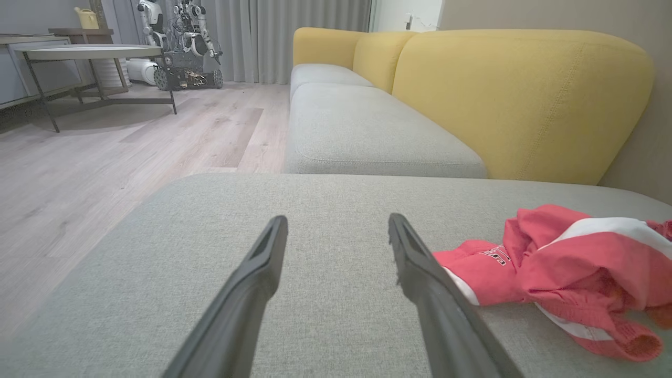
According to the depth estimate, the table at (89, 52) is 1421 mm from the camera.
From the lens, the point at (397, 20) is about 2316 mm away.
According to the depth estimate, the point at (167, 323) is 218 mm from the camera.
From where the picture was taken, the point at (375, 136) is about 725 mm away.
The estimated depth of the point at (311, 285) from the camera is 258 mm.
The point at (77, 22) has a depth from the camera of 2154 mm.
